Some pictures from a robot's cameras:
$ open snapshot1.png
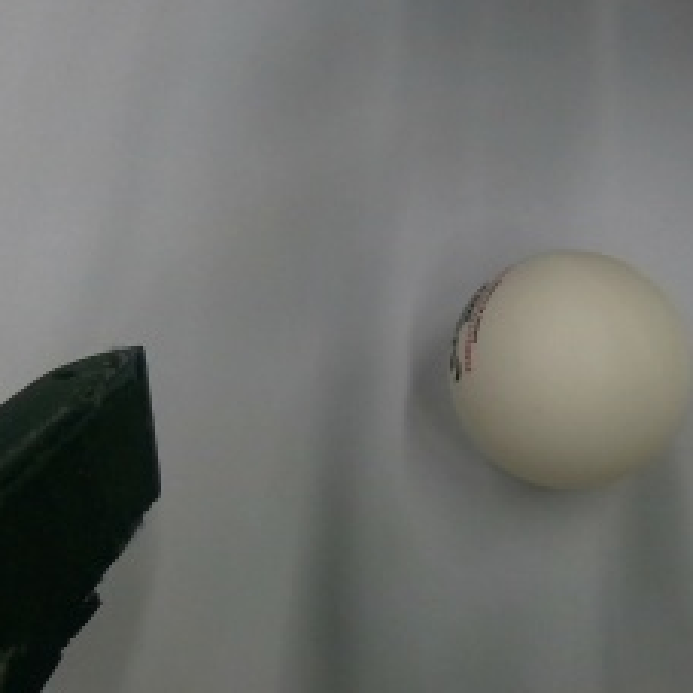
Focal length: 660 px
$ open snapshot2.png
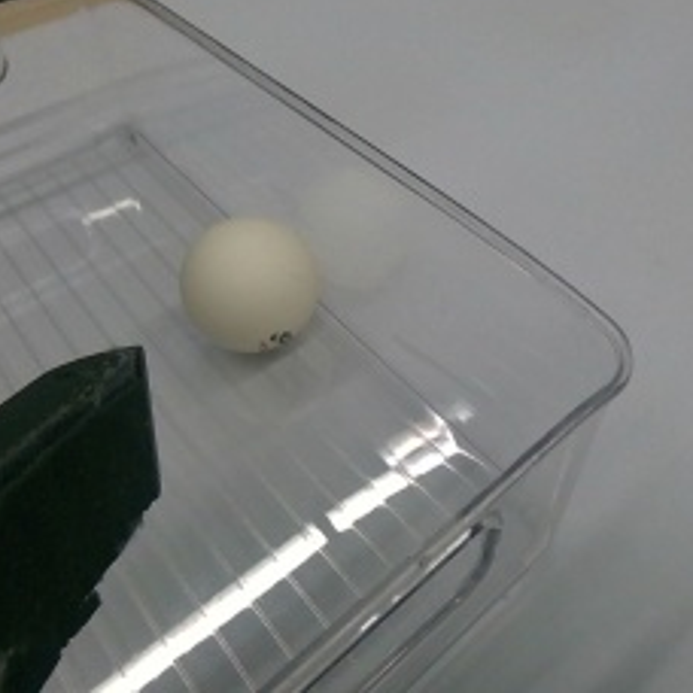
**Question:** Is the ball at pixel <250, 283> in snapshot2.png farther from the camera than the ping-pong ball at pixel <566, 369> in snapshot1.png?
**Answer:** yep

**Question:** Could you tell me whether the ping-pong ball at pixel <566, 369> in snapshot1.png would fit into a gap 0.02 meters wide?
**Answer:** nope

